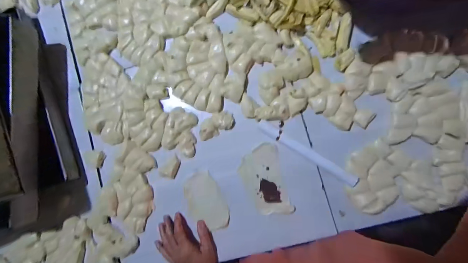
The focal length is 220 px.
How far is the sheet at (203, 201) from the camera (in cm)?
49.7
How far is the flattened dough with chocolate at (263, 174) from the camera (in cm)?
48.0
